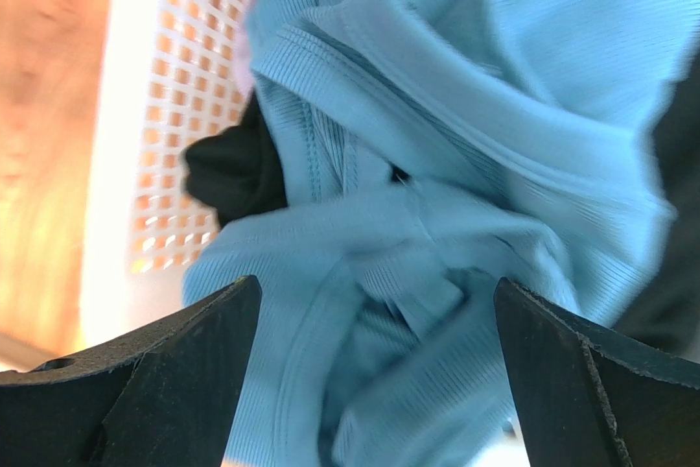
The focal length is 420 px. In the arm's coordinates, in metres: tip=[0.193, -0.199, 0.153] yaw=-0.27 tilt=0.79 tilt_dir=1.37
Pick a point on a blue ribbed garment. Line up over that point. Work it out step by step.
Blue ribbed garment: at (499, 96)
Spot straight below the gripper: (378, 290)
Offset right in the picture ≈ 0.034 m
Offset up in the picture ≈ 0.059 m
Picture right, in the arm's axes = (cos(yaw), sin(yaw)) = (cos(-0.27), sin(-0.27)) = (0.964, -0.267)
Picture up, in the arm's axes = (-sin(yaw), cos(yaw)) = (0.267, 0.964)
Move = offset right × picture right + offset up × picture up = 0.034 × (0.964, -0.267) + 0.059 × (0.267, 0.964) = (0.049, 0.048) m
Target = tip + move = (0.193, -0.199) + (0.049, 0.048) = (0.242, -0.151) m
Length of the move = √(0.049² + 0.048²) = 0.069 m
Lined up to begin with (within 0.02 m)? 0.069 ≥ 0.02, so no
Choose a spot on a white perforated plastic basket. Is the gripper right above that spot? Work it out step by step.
White perforated plastic basket: at (170, 99)
Spot straight below the gripper: (378, 290)
Offset right in the picture ≈ -0.102 m
Offset up in the picture ≈ 0.079 m
Picture right, in the arm's axes = (cos(yaw), sin(yaw)) = (cos(-0.27), sin(-0.27)) = (0.964, -0.267)
Picture up, in the arm's axes = (-sin(yaw), cos(yaw)) = (0.267, 0.964)
Move = offset right × picture right + offset up × picture up = -0.102 × (0.964, -0.267) + 0.079 × (0.267, 0.964) = (-0.077, 0.103) m
Target = tip + move = (0.193, -0.199) + (-0.077, 0.103) = (0.116, -0.096) m
Length of the move = √((-0.077)² + 0.103²) = 0.129 m
Lined up (within 0.02 m)? 0.129 ≥ 0.02, so no
